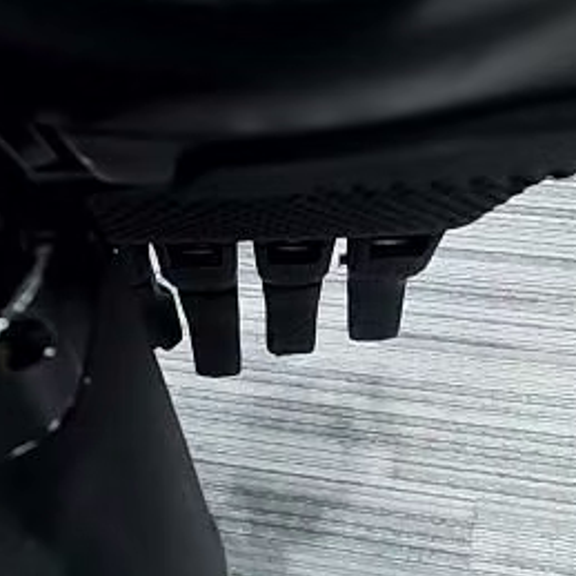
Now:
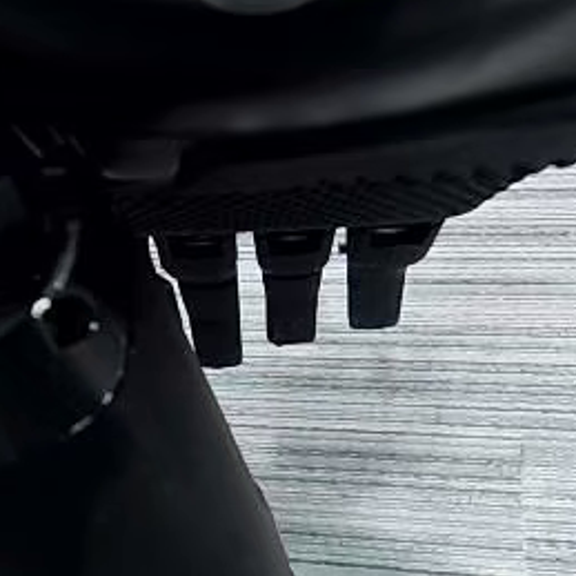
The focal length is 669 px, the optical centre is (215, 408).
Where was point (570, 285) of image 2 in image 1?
[536, 352]
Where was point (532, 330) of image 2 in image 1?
[496, 392]
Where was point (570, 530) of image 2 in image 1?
out of view
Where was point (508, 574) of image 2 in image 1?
out of view
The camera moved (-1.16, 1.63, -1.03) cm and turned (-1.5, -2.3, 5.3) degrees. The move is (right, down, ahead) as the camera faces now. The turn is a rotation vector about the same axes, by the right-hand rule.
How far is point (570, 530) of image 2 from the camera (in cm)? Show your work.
Same point in image 1: out of view, so can't triangulate
Depth by eye ≈ 53.3 cm
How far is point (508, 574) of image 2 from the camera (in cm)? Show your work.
Same point in image 1: out of view, so can't triangulate
Depth by eye ≈ 52.9 cm
